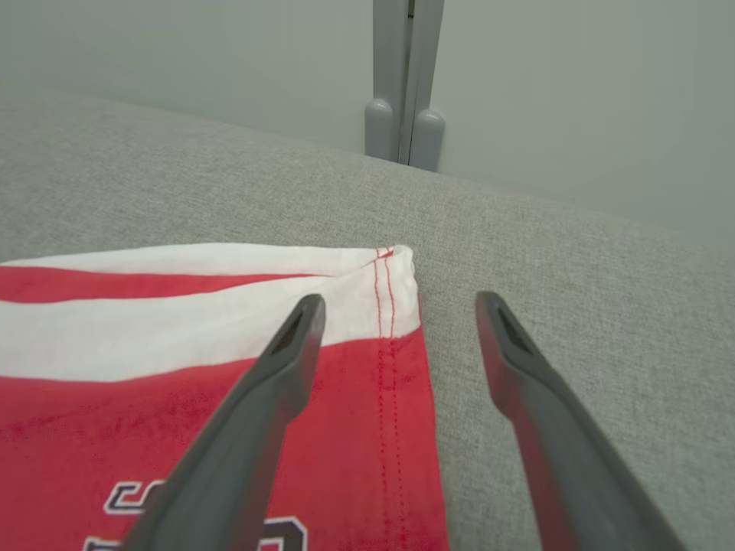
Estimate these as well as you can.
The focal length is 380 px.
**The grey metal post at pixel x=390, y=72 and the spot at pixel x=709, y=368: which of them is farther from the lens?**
The grey metal post at pixel x=390, y=72 is more distant.

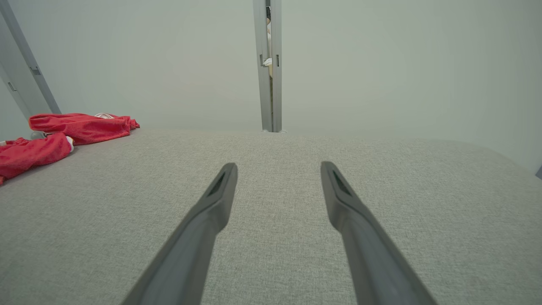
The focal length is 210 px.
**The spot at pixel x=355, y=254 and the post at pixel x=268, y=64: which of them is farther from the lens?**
The post at pixel x=268, y=64 is more distant.

